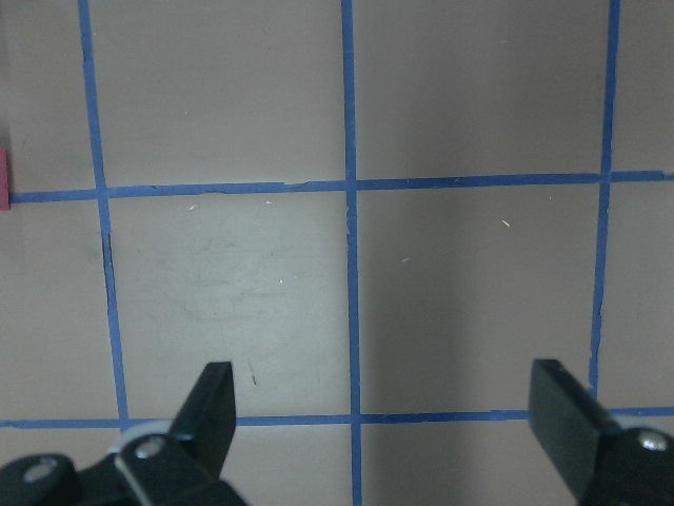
Would the surface at (445,34) be more than 83 centimeters from the camera in this shot?
[1] Yes [2] No

[2]

Need depth of the surface at (171,238) from the camera.
[1] 47.9 centimeters [2] 23.3 centimeters [3] 33.4 centimeters [4] 68.6 centimeters

[1]

the depth at the surface at (222,18)?
[1] 27.3 centimeters [2] 76.7 centimeters [3] 128.6 centimeters [4] 45.7 centimeters

[4]

What's the 3D distance the surface at (222,18) to the surface at (166,460)?
[1] 21.6 centimeters [2] 45.6 centimeters [3] 96.4 centimeters

[2]

what is distance of the surface at (309,484) to the camera
[1] 24.1 centimeters [2] 50.1 centimeters

[2]

Given the surface at (120,278) and the surface at (166,460), return the one closer to the camera.
[1] the surface at (120,278) [2] the surface at (166,460)

[2]

What's the depth of the surface at (66,61) in this frame?
[1] 46.3 centimeters [2] 12.6 centimeters [3] 6.6 centimeters [4] 24.2 centimeters

[1]

Say how far the surface at (171,238) is from the surface at (66,61).
[1] 9.8 centimeters [2] 38.1 centimeters [3] 19.3 centimeters [4] 75.1 centimeters

[3]

